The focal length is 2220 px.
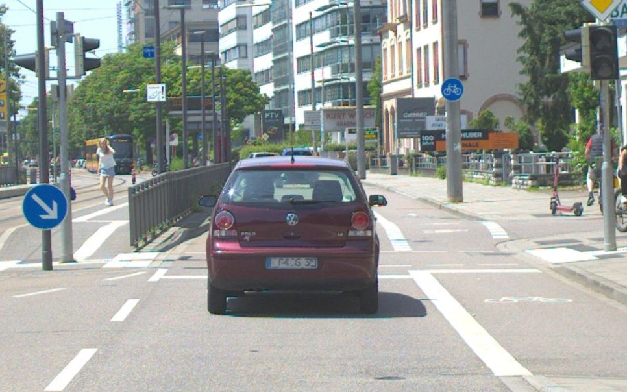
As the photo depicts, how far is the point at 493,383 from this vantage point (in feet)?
46.2

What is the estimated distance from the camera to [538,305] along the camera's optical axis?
2127cm

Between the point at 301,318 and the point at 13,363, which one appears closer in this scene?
the point at 13,363

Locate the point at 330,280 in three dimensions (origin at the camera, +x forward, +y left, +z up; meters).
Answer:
(19.87, -0.15, -0.75)

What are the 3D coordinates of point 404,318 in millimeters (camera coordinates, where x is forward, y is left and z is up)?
(19376, -792, -1059)

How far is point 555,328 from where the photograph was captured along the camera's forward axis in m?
18.7

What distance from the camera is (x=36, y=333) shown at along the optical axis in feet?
58.2

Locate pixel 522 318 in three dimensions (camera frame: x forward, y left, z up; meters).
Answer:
(19.43, -1.82, -1.07)

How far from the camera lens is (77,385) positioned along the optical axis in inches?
545

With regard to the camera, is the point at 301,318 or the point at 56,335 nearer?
the point at 56,335

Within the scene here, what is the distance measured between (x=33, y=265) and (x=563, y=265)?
6.69 meters

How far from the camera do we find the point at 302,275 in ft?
64.9

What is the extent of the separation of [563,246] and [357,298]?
10374mm

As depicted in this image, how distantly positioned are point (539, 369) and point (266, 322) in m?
4.38

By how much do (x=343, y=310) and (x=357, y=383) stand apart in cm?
615

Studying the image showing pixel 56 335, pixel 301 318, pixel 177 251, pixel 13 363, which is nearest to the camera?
pixel 13 363

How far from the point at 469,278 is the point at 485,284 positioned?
890mm

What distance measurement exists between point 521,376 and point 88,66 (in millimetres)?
15140

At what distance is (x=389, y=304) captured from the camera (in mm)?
20159

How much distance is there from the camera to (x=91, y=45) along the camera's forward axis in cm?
3050

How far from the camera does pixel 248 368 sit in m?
15.0

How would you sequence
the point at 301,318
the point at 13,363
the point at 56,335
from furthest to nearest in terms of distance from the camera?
the point at 301,318 > the point at 56,335 > the point at 13,363
